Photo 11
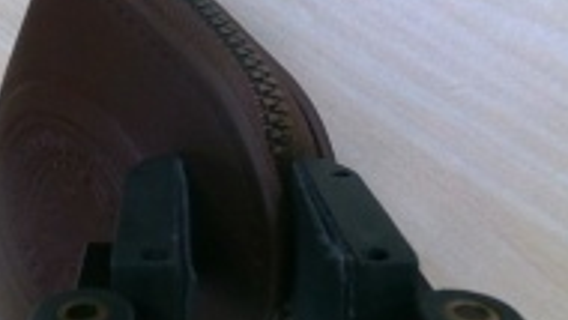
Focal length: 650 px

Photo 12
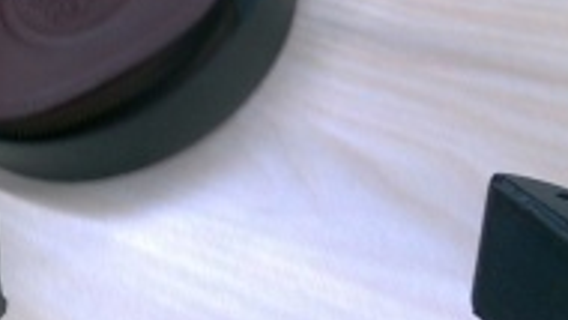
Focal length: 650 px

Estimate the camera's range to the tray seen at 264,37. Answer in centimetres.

The estimated depth of the tray seen at 264,37 from the camera is 21.0 cm.

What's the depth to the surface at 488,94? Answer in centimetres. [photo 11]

Judging by eye, the surface at 488,94 is 17.9 cm from the camera.

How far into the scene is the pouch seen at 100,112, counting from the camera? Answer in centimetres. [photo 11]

Relative to the camera, the pouch seen at 100,112 sits at a depth of 13.2 cm.

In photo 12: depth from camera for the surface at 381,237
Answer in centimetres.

The depth of the surface at 381,237 is 19.5 cm.

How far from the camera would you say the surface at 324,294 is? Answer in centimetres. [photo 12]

The camera is separated from the surface at 324,294 by 19.0 cm.

